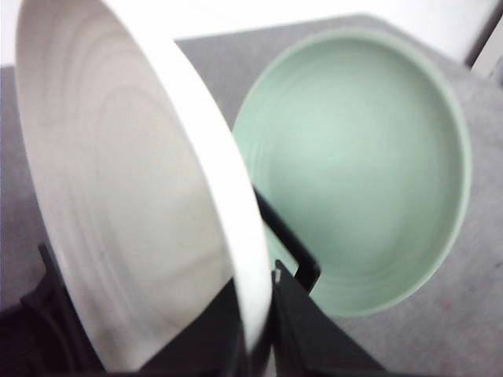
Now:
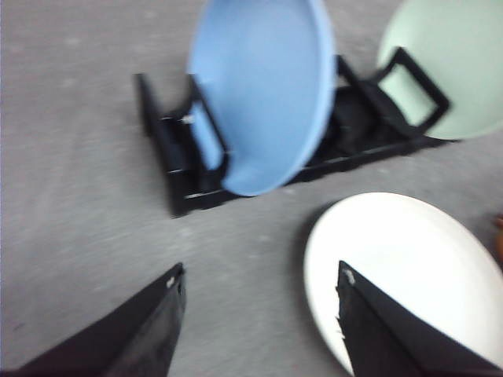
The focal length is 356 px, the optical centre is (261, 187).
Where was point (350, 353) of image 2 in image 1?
on the gripper
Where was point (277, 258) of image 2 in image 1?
out of view
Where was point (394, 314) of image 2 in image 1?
on the gripper
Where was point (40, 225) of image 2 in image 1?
out of view
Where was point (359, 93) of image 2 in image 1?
hidden
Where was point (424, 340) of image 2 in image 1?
on the gripper
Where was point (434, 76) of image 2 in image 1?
[296, 207]
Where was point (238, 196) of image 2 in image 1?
out of view
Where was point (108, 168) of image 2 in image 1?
out of view
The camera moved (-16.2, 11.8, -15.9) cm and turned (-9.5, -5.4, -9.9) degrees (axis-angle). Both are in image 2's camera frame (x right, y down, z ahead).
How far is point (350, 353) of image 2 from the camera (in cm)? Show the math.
Match in image 1: it moves with the camera, so can't triangulate
Depth by eye ~ 11.1 cm
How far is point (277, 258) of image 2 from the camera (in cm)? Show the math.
Match in image 1: out of view, so can't triangulate
Depth by eye ~ 35.6 cm
